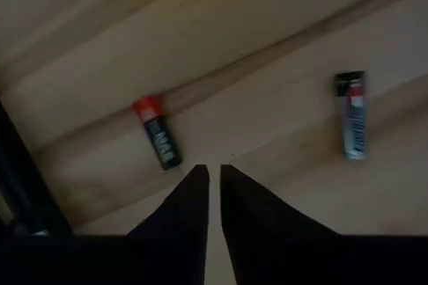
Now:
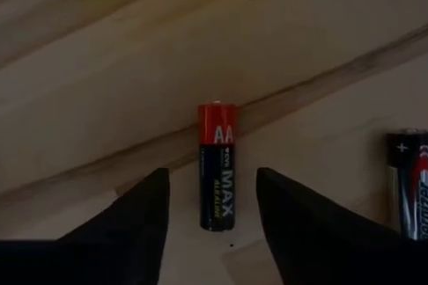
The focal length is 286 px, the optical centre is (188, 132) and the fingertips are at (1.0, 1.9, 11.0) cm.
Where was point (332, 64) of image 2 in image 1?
[298, 28]
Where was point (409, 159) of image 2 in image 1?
[346, 90]
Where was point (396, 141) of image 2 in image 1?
[339, 78]
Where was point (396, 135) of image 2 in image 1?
[341, 74]
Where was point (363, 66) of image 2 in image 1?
[321, 28]
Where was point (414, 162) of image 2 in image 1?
[349, 91]
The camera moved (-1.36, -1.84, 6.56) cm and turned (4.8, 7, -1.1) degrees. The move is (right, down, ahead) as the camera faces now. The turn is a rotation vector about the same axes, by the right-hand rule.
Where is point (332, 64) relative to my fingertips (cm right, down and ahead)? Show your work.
Same point in image 1: (298, 28)
Lens distortion: small
Without the rotation = (298, 28) rotated by (-4.8, -7, 1.1) degrees = (259, 59)
Disparity in x = 259 - 332 = -73 px
Pixels from centre = 259 - 188 = 71 px
Depth = (focal length * move right - pixels from centre * move ahead) / disparity = (286 * (-1.36) - 71 * 6.56) / (-73) = (-388.96 - 465.76) / (-73) = -854.72 / (-73) = 11.7 cm
Right of the camera = (x - centre x) * depth / focal length = (332 - 188) * 11.7 / 286 = 5.9 cm
Down from the camera = (y - centre y) * depth / focal length = (64 - 132) * 11.7 / 286 = -2.8 cm
From the fingertips = (right, down, depth) - fingertips = (5.9, -2.8, 11.7) - (1.0, 1.9, 11.0) = (4.9, -4.7, 0.7) cm
Between the fingers? no
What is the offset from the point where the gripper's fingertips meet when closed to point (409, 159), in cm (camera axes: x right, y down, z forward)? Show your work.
Same point in image 1: (346, 90)
Lens distortion: small
Without the rotation = (346, 90) rotated by (-4.8, -7, 1.1) degrees = (303, 118)
Disparity in x = 303 - 409 = -106 px
Pixels from centre = 303 - 188 = 115 px
Depth = (focal length * move right - pixels from centre * move ahead) / disparity = (286 * (-1.36) - 115 * 6.56) / (-106) = (-388.96 - 754.4) / (-106) = -1143.36 / (-106) = 10.8 cm
Right of the camera = (x - centre x) * depth / focal length = (409 - 188) * 10.8 / 286 = 8.3 cm
Down from the camera = (y - centre y) * depth / focal length = (159 - 132) * 10.8 / 286 = 1.0 cm
From the fingertips = (right, down, depth) - fingertips = (8.3, 1.0, 10.8) - (1.0, 1.9, 11.0) = (7.3, -0.9, -0.2) cm
Between the fingers? no
